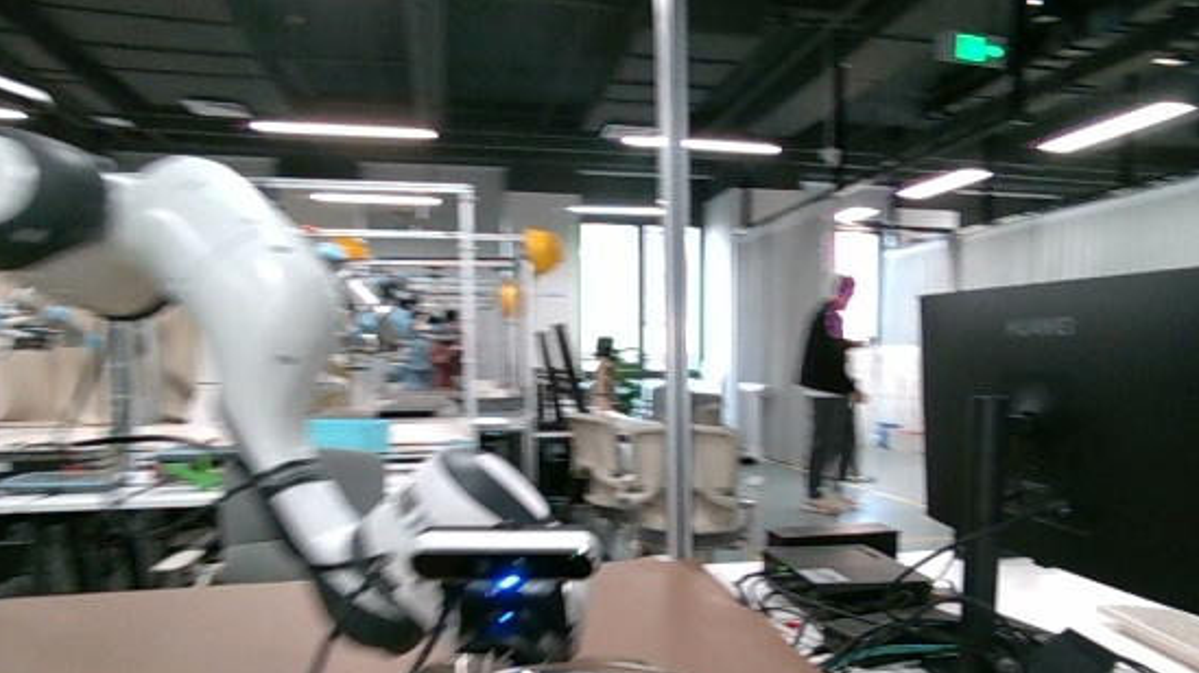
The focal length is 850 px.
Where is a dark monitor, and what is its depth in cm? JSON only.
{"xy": [1130, 376], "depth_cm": 81.1}
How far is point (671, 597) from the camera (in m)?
1.289
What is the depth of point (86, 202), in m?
0.656
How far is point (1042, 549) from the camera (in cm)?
94.9
